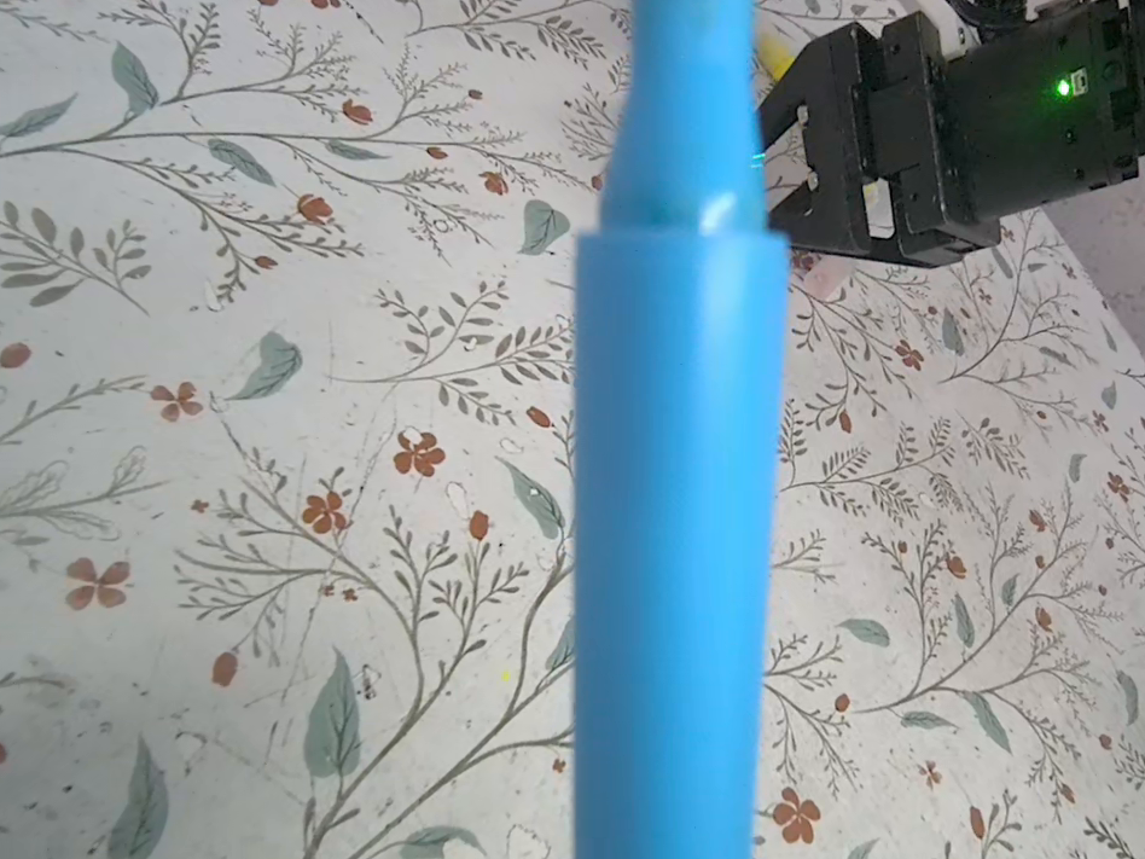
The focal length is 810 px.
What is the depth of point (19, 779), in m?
0.180
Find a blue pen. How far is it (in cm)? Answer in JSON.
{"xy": [684, 255], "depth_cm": 5.1}
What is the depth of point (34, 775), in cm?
18.2
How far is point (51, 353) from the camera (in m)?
0.221
